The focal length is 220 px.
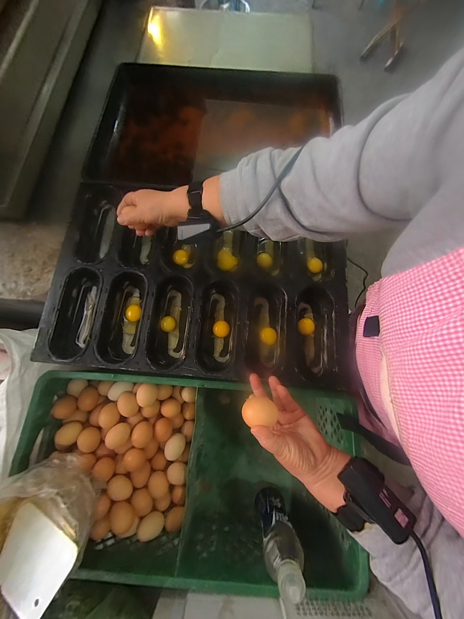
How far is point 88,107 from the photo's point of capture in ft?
2.31

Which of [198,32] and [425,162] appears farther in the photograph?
[198,32]

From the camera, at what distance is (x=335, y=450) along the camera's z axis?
29.8 cm

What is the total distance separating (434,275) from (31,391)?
667 mm

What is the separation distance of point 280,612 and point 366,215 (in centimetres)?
58.0

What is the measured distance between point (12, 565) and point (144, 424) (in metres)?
0.25

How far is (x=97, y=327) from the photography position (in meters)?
0.42

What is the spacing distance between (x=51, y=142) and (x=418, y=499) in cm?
112.0

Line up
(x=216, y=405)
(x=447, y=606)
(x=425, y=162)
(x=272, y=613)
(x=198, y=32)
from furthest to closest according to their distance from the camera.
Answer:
(x=198, y=32) > (x=216, y=405) > (x=272, y=613) > (x=447, y=606) > (x=425, y=162)

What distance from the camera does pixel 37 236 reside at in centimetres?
55.0

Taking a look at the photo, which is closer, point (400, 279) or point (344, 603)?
point (400, 279)

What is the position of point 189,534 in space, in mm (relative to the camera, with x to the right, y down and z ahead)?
(-88, 465, 451)

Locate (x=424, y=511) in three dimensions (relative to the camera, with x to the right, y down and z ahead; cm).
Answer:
(20.9, 21.9, 23.6)

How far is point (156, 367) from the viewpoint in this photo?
0.41m

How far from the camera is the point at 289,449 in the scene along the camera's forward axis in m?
0.28

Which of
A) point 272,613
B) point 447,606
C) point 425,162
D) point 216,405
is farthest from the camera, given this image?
point 216,405

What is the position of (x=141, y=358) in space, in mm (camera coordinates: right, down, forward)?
(-169, 92, 410)

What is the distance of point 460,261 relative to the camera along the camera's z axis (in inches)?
6.54

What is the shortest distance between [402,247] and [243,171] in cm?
20.7

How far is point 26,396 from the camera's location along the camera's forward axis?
43.5cm

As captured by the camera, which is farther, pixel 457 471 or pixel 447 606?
pixel 447 606

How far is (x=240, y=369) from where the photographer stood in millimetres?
403

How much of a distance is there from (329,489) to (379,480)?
6.2 centimetres
